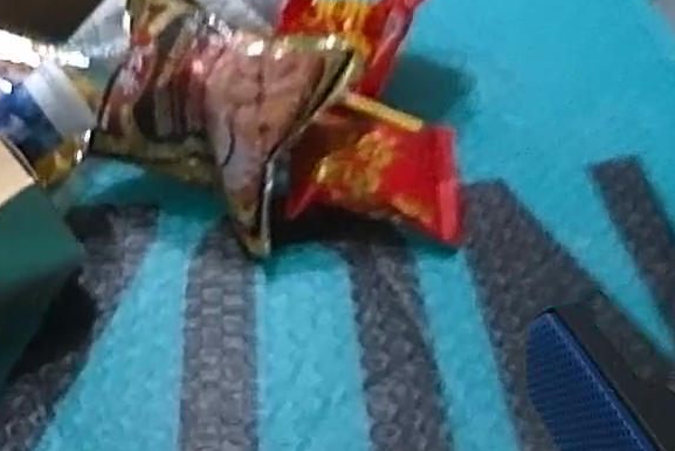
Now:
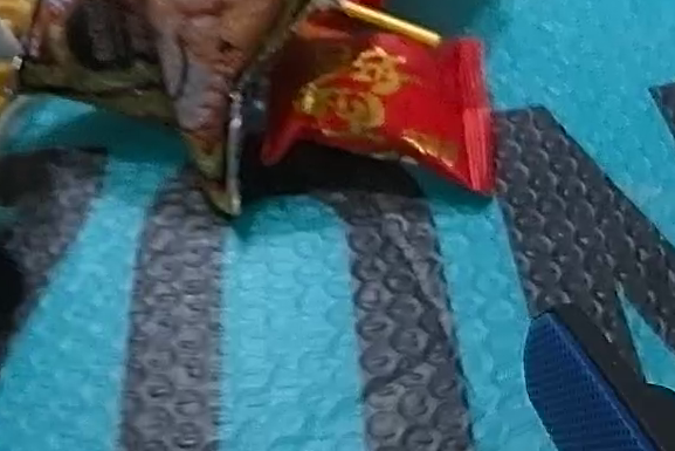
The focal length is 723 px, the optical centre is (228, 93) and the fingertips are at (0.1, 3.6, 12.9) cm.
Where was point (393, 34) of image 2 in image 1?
[387, 123]
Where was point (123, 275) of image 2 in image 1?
[177, 301]
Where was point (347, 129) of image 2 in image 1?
[350, 193]
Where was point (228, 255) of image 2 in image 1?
[258, 287]
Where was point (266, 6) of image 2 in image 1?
[294, 100]
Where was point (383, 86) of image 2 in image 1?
[378, 161]
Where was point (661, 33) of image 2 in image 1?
[598, 121]
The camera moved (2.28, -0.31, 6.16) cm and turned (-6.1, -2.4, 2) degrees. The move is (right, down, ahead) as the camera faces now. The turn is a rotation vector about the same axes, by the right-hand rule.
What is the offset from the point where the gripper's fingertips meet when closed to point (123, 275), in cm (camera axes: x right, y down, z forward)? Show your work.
Same point in image 1: (177, 301)
Lens distortion: small
With the camera's turn undone = (177, 301) rotated by (6.1, 2.4, -2) degrees = (214, 221)
Parallax in x = 214 - 123 = 91 px
Pixels from centre = 214 - 228 = -14 px
Depth = (focal length * move right - pixels from centre * move ahead) / parallax = (723 * 2.28 - (-14) * 6.16) / 91 = (1648.44 - (-86.24)) / 91 = 1734.68 / 91 = 19.1 cm
Right of the camera ~ -2.9 cm
Down from the camera ~ 4.9 cm
From the fingertips = (right, down, depth) - fingertips = (-2.9, 4.9, 19.1) - (0.1, 3.6, 12.9) = (-3.0, 1.3, 6.2) cm
If I closed now, would that point be between the fingertips? no
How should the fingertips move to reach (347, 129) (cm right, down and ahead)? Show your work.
Same point in image 1: (350, 193)
Lens distortion: small
With the camera's turn undone = (350, 193) rotated by (6.1, 2.4, -2) degrees = (382, 111)
Parallax in x = 382 - 347 = 35 px
Pixels from centre = 382 - 228 = 154 px
Depth = (focal length * move right - pixels from centre * move ahead) / parallax = (723 * 2.28 - 154 * 6.16) / 35 = (1648.44 - 948.64) / 35 = 699.8 / 35 = 20.0 cm
Right of the camera = (x - centre x) * depth / focal length = (347 - 228) * 20.0 / 723 = 3.3 cm
Down from the camera = (y - centre y) * depth / focal length = (129 - 93) * 20.0 / 723 = 1.0 cm
From the fingertips = (right, down, depth) - fingertips = (3.3, 1.0, 20.0) - (0.1, 3.6, 12.9) = (3.2, -2.6, 7.1) cm
If I closed now, would that point be between the fingertips? no
